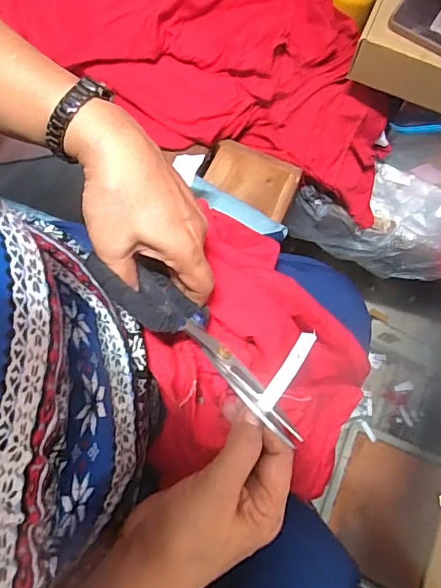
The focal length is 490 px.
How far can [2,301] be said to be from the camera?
0.22 meters

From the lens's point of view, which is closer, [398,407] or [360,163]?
[360,163]

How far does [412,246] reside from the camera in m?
0.69

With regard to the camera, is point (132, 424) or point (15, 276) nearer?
point (15, 276)

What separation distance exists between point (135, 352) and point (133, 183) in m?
0.13

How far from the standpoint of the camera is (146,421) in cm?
39.1

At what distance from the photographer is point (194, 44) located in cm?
59.3

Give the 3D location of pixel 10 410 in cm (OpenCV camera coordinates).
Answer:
(-8.6, 4.6, 22.2)

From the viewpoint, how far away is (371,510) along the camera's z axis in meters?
0.90

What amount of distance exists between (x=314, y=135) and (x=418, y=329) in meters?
0.57

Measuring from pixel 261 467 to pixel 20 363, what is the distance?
163 millimetres

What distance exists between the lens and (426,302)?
3.526 feet

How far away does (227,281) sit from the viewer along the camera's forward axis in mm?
405

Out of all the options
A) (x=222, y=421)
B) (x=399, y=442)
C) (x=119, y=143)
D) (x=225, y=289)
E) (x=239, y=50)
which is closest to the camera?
(x=119, y=143)

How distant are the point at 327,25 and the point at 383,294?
64.3 cm

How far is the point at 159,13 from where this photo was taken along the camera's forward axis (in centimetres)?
56.8

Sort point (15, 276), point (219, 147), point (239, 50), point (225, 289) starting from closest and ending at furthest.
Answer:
point (15, 276)
point (225, 289)
point (239, 50)
point (219, 147)

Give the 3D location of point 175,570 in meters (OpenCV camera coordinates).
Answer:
(-0.022, 0.141, 0.285)

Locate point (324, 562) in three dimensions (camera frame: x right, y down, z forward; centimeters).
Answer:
(11.3, 27.9, 56.4)

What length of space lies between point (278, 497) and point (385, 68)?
0.45 metres

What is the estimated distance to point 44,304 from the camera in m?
0.24

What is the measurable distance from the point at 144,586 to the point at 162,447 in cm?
10.1

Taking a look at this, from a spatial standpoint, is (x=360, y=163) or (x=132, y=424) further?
(x=360, y=163)
